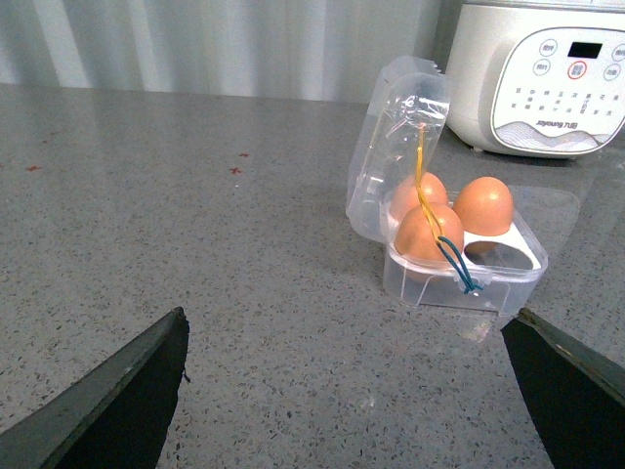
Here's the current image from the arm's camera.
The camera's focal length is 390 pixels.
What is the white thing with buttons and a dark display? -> A kitchen appliance
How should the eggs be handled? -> Gently, so they don't crack
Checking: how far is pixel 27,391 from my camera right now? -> 18.6 cm.
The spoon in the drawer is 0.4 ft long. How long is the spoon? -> 0.4 ft
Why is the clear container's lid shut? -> The lid isn't shut; it is standing open.
